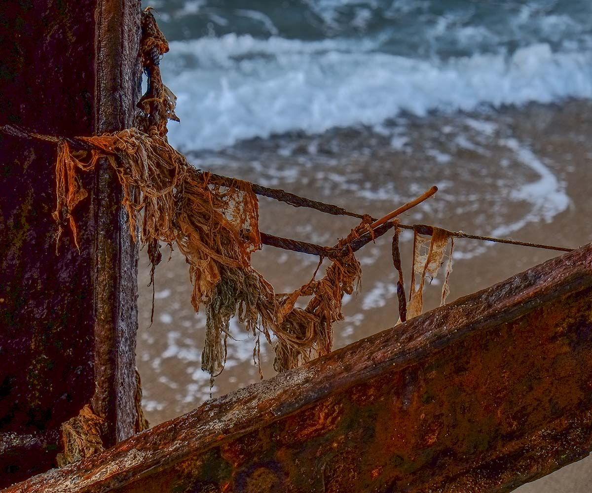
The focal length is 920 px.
Tell me how far into the scene the dried seaweed located at (210, 230) sits, measured from the camera. Answer in feet. Return JSON.
Answer:
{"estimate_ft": 5.4}
What's farther from the viewpoint: point (260, 416) or point (68, 279)? Return JSON.
Answer:
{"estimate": "point (68, 279)"}
does point (124, 11) exceed 7 feet in distance from the camera
Return JSON.
Answer:
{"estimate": false}
13 feet — is point (32, 261) closer than that to the camera? Return JSON.
Answer:
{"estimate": true}
